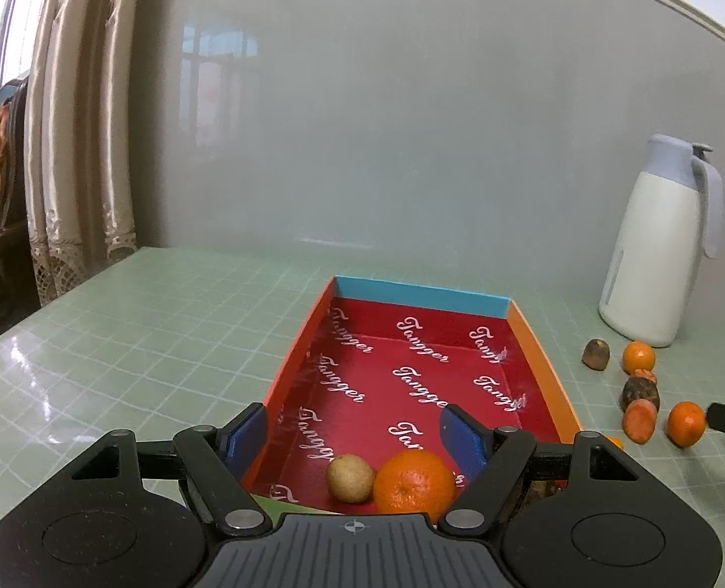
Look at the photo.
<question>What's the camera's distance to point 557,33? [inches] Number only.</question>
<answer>15</answer>
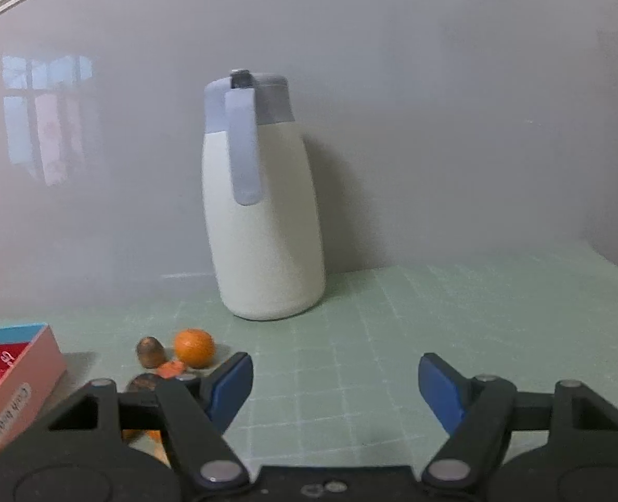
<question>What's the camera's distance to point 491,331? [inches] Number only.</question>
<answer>14</answer>
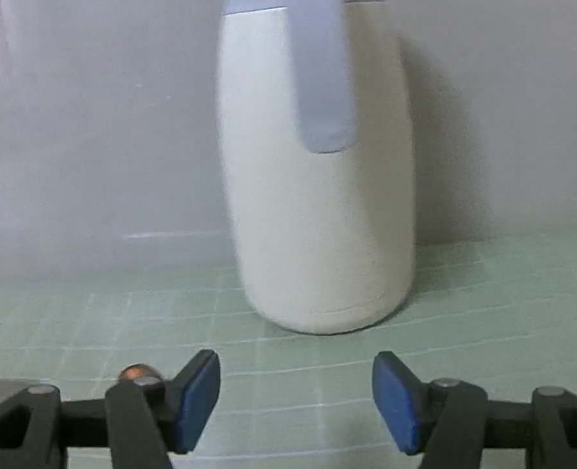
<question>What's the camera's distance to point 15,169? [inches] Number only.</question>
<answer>17</answer>
